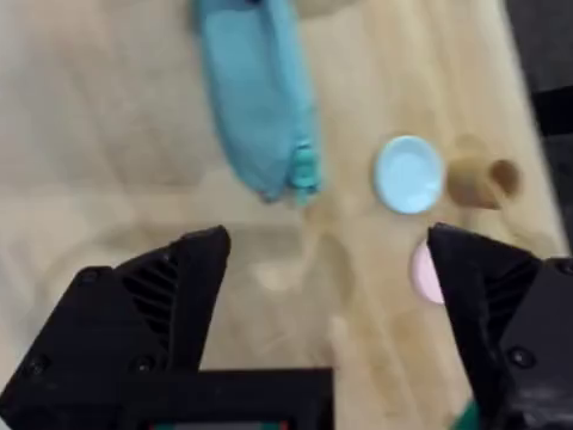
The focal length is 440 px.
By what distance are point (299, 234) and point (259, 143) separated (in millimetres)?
120

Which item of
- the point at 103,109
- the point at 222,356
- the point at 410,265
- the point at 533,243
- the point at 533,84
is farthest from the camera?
the point at 533,84

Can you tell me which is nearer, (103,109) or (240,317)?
(103,109)

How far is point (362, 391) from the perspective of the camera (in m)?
0.453

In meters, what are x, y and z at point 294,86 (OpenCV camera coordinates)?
(0.006, -0.095, 0.322)

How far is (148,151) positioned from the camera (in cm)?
37.7

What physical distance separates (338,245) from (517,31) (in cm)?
152.8

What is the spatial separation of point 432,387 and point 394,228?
188 mm

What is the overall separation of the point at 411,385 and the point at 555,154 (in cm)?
152.0

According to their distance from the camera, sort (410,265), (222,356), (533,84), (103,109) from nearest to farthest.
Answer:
(103,109), (222,356), (410,265), (533,84)

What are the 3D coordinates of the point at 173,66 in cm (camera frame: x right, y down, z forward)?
(-9.5, -12.6, 37.8)

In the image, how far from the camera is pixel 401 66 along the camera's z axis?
1.449 feet

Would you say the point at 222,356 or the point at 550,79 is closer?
the point at 222,356

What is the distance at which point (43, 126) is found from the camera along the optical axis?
1.162ft

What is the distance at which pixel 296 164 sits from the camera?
32.1 centimetres

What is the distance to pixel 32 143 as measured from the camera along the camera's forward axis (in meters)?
0.353

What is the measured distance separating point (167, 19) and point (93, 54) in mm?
66

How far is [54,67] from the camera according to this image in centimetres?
35.3

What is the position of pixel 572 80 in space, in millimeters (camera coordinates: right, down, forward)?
(1130, -533, 1624)

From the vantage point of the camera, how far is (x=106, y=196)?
37.1 cm

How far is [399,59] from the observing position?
0.440 meters

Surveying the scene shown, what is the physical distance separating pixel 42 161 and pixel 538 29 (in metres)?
1.781
